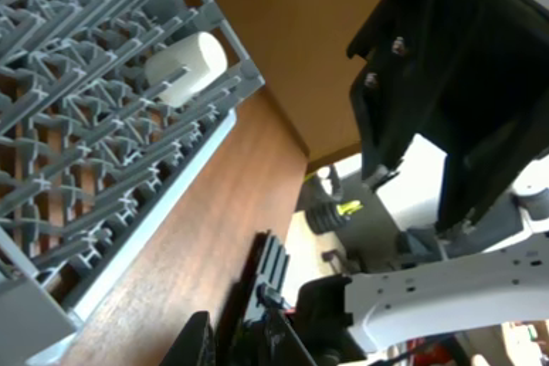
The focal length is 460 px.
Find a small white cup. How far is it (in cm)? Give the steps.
Location: (197, 54)
Opposite edges: (172, 44), (202, 89)
Span in pixels = sqrt((202 - 172)^2 + (89 - 44)^2) = 54 px
Physical span ≈ 6.6 cm
Depth = focal length * physical span / span in pixels = 460 * 6.6 / 54 = 56.2 cm
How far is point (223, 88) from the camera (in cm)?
64.8
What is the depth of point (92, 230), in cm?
43.6
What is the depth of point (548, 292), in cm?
37.1
